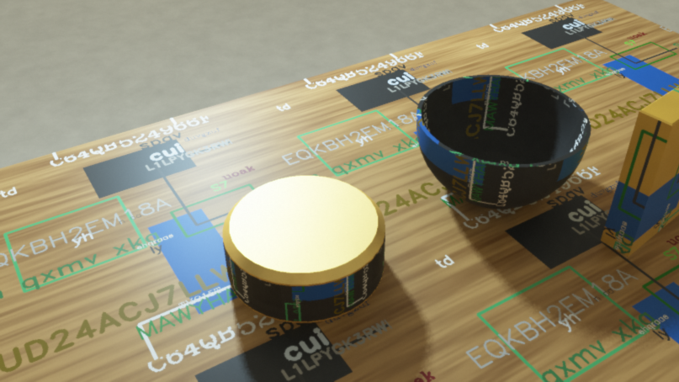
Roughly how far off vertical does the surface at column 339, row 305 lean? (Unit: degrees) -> 0
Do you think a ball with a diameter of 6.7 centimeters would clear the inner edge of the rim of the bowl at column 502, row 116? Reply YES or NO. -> YES.
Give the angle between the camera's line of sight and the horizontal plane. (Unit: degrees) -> 38
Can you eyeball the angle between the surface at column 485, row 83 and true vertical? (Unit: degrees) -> 2
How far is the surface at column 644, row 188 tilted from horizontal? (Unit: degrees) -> 90
